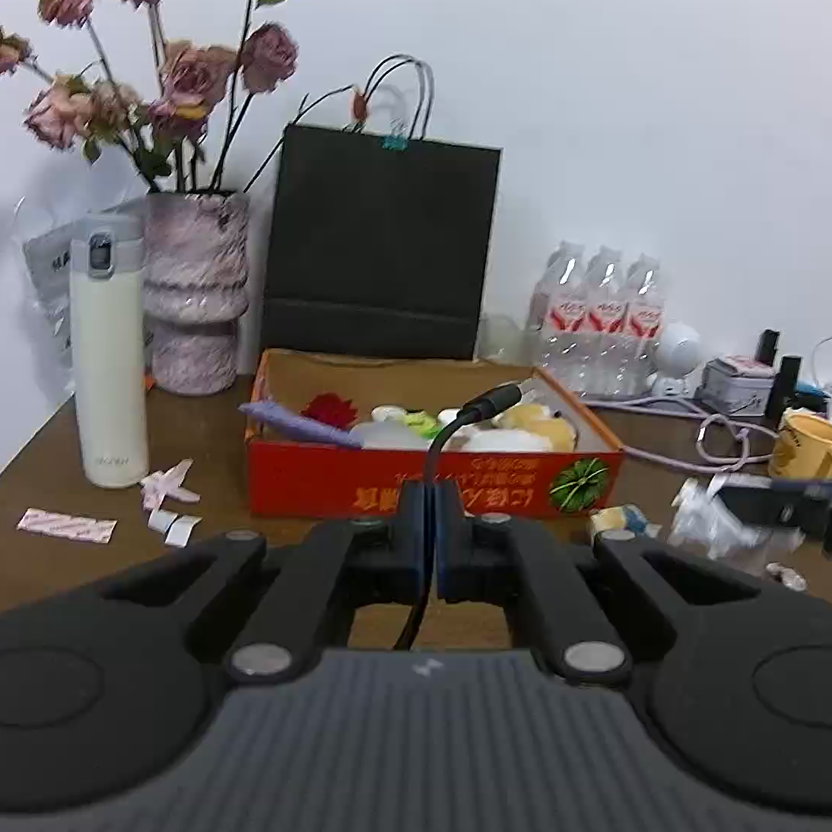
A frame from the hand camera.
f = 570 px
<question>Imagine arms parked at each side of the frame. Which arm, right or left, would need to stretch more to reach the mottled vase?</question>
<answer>Right</answer>
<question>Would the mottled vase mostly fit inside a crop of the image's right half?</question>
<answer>No</answer>
